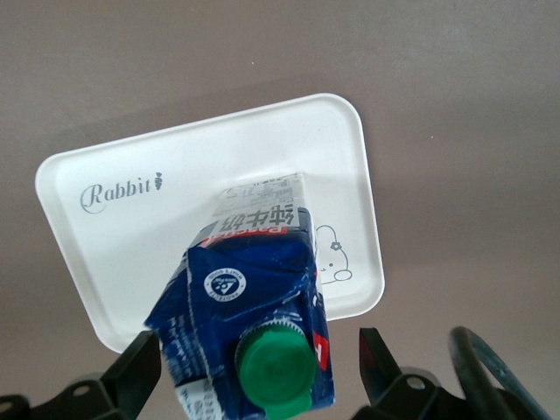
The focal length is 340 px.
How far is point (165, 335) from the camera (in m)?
0.132
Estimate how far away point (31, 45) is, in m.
0.290
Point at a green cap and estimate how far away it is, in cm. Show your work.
Location: (275, 360)
Edges: (240, 385), (314, 358)
Apparent span = √((314 − 240)² + (385 − 358)²) = 79 px
True span ≈ 2.9 cm
Depth = focal length × true span ÷ apparent span = 340 × 2.9 ÷ 79 = 12.5 cm
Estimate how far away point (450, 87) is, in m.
0.293
